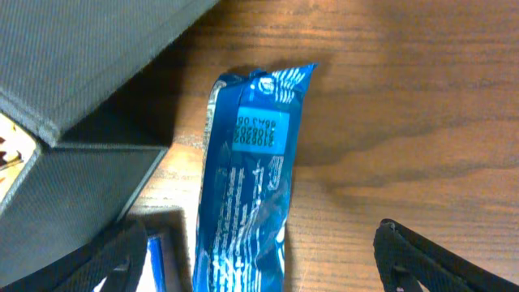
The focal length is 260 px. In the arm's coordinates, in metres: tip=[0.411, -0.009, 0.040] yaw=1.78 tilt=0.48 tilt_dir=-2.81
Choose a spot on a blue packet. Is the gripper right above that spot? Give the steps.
Blue packet: pixel (255, 108)
Where the gripper would land: (259, 230)
Gap right in the picture ≈ -0.002 m
Gap up in the picture ≈ 0.049 m
Picture right, in the arm's axes = (cos(yaw), sin(yaw)) = (cos(1.78), sin(1.78)) = (-0.208, 0.978)
Picture up, in the arm's axes = (-sin(yaw), cos(yaw)) = (-0.978, -0.208)
Move = gap right × picture right + gap up × picture up = -0.002 × (-0.208, 0.978) + 0.049 × (-0.978, -0.208) = (-0.048, -0.012) m
Target = tip + move = (0.411, -0.009) + (-0.048, -0.012) = (0.363, -0.021) m
Length of the move = √((-0.048)² + (-0.012)²) = 0.049 m
Lined up (within 0.02 m)? 0.049 ≥ 0.02, so no
